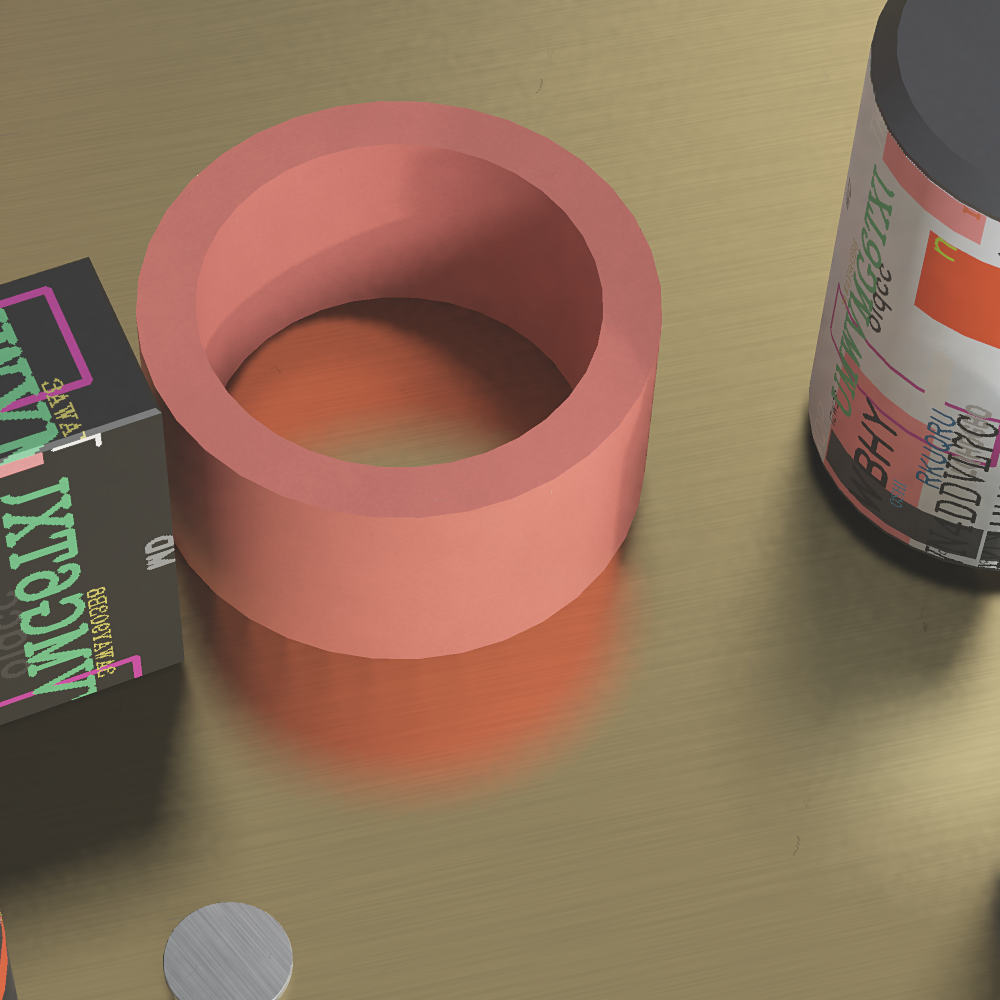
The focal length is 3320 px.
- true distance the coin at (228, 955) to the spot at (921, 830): 130 mm
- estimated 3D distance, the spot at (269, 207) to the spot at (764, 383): 107 mm
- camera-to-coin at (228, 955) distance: 592 mm
